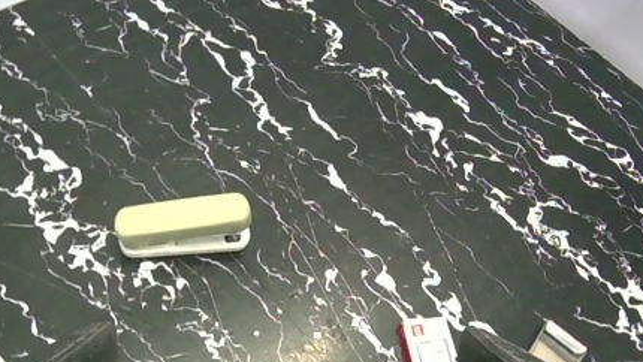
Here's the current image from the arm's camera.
What's the span of the stapler at x=204, y=225 along its longest direction? Tell me briefly.
Answer:
Around 4.0 inches long.
How much distance separates the camera from the red-and-white box? Answer in a sentence.
Answer:
The red-and-white box sits about 18.5 inches away.
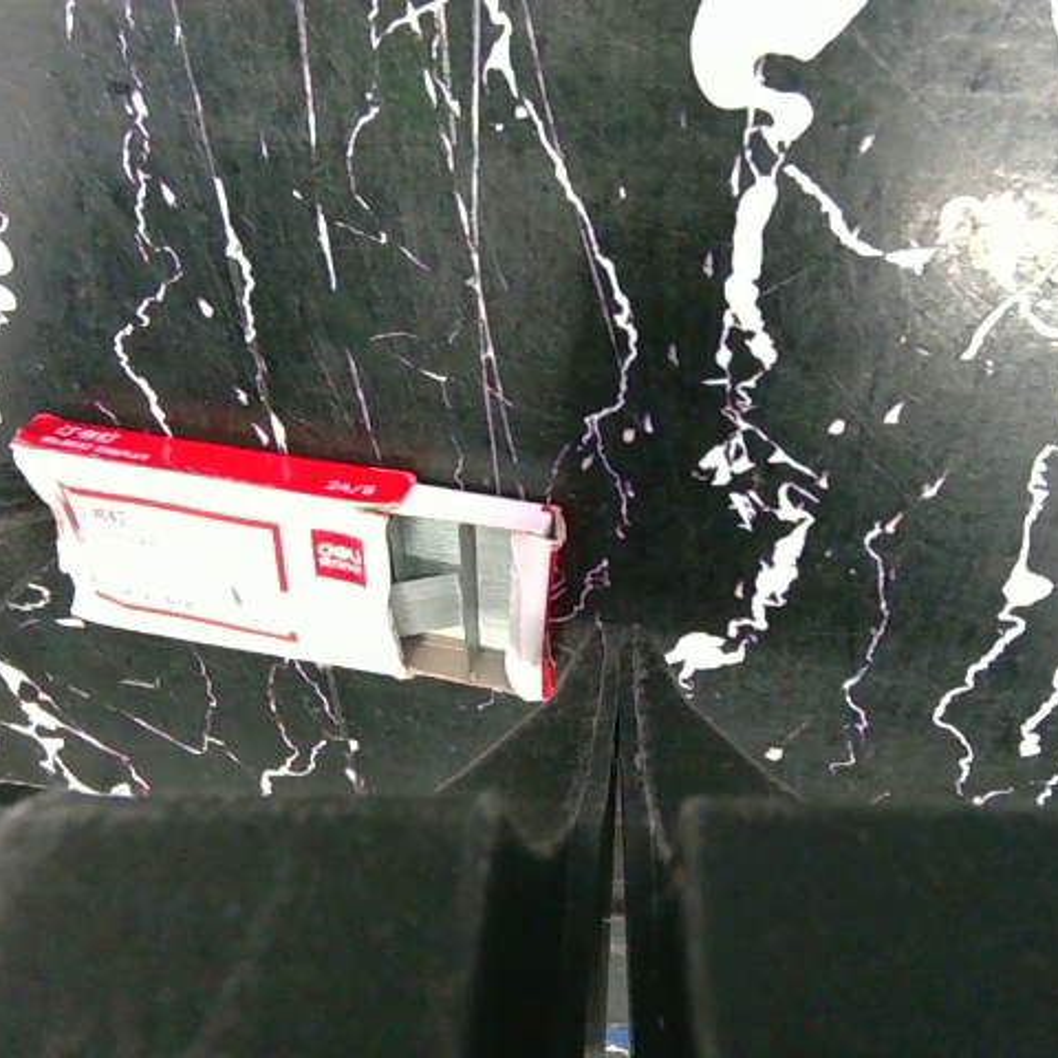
What's the span of the box along its longest direction? Tell me briefly.
Answer:
Around 3.4 inches long.
How much distance separates the camera from the box? Answer in a sentence.
Answer:
The box sits about 5.8 inches away.
